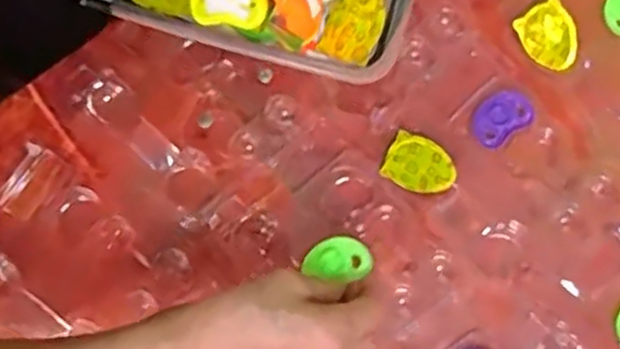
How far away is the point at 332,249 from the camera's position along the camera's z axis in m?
0.477

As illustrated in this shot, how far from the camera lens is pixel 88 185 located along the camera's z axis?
548 millimetres

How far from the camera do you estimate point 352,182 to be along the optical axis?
0.532 metres

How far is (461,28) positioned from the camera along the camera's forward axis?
54.1cm

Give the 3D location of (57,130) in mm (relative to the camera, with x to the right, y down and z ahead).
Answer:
(-193, -34, 560)

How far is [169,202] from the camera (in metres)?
0.534

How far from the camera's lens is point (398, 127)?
533 mm

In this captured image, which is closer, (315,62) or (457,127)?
(315,62)

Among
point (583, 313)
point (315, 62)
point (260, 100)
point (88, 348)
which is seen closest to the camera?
point (88, 348)

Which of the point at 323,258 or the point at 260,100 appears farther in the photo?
the point at 260,100

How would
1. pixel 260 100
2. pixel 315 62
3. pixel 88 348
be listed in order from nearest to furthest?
1. pixel 88 348
2. pixel 315 62
3. pixel 260 100

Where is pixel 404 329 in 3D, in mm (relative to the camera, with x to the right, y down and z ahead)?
(68, 110, 508)

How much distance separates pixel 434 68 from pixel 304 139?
113 millimetres

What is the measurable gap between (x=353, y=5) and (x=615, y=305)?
0.930ft

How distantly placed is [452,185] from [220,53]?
0.666ft

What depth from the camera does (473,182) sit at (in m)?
0.539

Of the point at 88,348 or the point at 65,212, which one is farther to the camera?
the point at 65,212

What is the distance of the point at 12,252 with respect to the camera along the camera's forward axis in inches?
21.21

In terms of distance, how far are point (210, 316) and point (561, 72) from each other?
0.325m

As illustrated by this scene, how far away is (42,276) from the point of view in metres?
0.534

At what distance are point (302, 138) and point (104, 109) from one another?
0.500ft

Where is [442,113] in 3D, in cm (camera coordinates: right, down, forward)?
(10.2, -4.7, 54.3)

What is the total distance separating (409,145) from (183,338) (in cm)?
22.6
